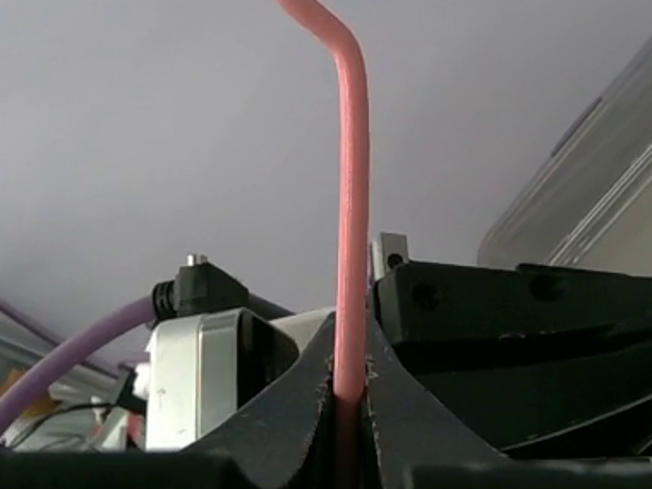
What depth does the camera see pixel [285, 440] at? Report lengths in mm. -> about 82mm
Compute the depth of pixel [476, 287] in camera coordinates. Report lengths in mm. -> about 181mm
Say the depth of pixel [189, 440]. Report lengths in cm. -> about 14.8cm
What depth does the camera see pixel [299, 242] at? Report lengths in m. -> about 0.863m
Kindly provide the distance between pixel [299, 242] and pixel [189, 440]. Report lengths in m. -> about 0.716m
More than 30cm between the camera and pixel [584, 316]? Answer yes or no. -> no
